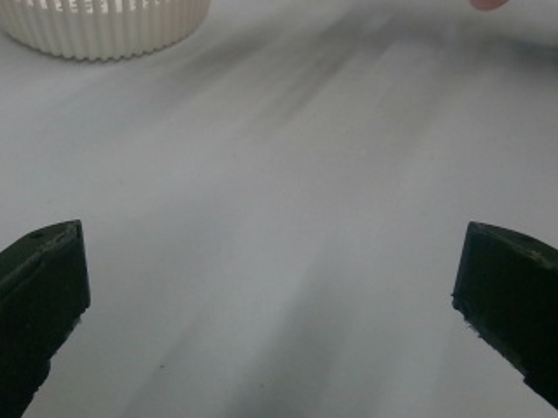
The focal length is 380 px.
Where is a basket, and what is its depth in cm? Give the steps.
Location: (81, 30)
Opposite edges: (6, 30), (192, 30)
Apparent span = 192 - 6 = 186 px
Actual span ≈ 11.3 cm
Depth = focal length * actual span / apparent span = 380 * 11.3 / 186 = 23.1 cm
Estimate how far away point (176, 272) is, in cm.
15.7
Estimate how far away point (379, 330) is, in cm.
15.3
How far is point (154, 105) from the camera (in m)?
0.218
